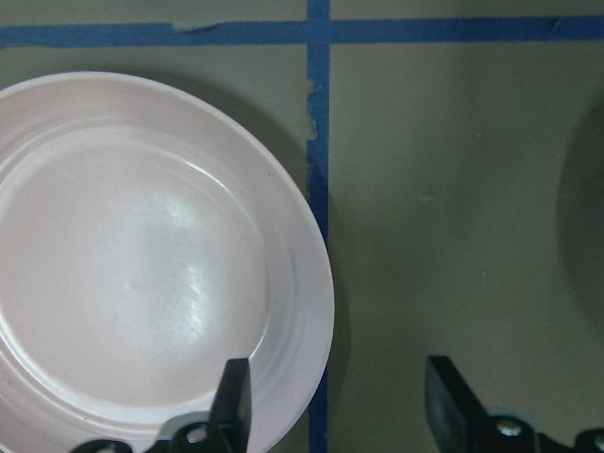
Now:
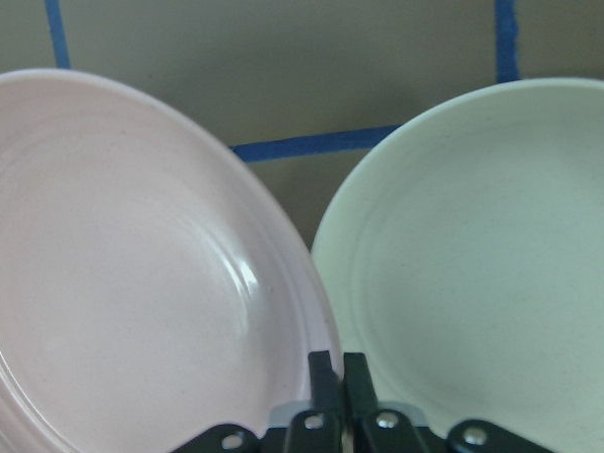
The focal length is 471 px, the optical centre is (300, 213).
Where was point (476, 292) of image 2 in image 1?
out of view
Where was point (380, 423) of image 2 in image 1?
on the gripper
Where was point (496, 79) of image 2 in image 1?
out of view
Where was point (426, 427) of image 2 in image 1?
on the gripper
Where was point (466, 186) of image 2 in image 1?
out of view
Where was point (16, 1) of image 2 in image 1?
out of view
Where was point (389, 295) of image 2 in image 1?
out of view
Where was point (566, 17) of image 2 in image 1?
out of view
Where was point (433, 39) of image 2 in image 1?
out of view
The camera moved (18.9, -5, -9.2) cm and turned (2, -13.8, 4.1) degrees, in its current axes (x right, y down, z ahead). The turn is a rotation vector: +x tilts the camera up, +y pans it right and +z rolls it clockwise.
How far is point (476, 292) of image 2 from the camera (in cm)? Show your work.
In image 1: out of view, so can't triangulate
Estimated depth ≈ 23.1 cm
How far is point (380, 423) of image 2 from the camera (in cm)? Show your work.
In image 1: it moves with the camera, so can't triangulate
Estimated depth ≈ 11.2 cm
